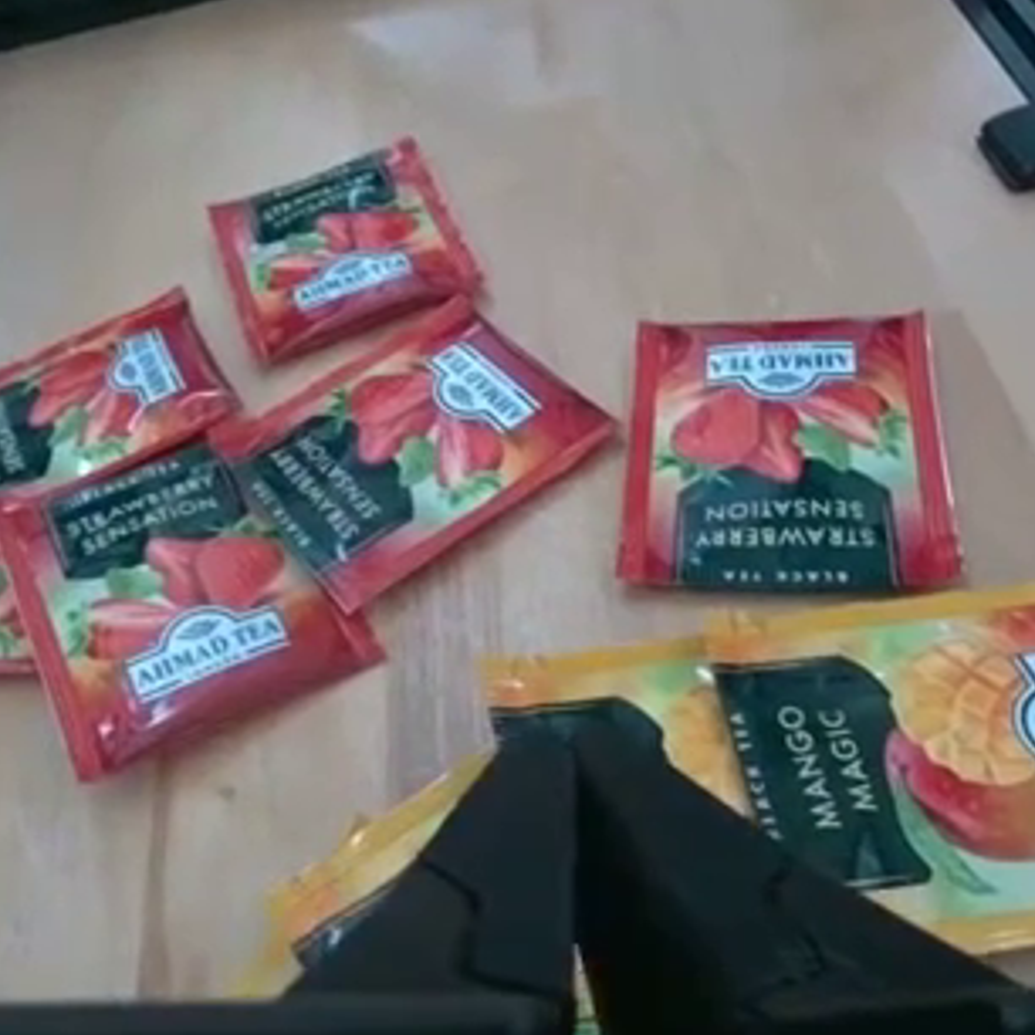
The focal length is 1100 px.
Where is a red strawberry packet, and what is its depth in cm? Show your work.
Pixel: (346, 251)
Edge pixels: (230, 289), (447, 213)
Span in the image = √((447 − 230)² + (289 − 213)²) = 230 px
Actual span ≈ 6.4 cm
Distance = focal length × actual span / span in the image = 1100 × 6.4 / 230 = 30.6 cm
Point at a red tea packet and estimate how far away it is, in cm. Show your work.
Pixel: (789, 478)
Edge pixels: (630, 463), (941, 451)
Span in the image = √((941 − 630)² + (463 − 451)²) = 311 px
Actual span ≈ 6.4 cm
Distance = focal length × actual span / span in the image = 1100 × 6.4 / 311 = 22.6 cm
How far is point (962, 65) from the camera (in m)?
0.307
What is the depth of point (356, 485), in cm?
24.5
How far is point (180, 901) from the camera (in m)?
0.201
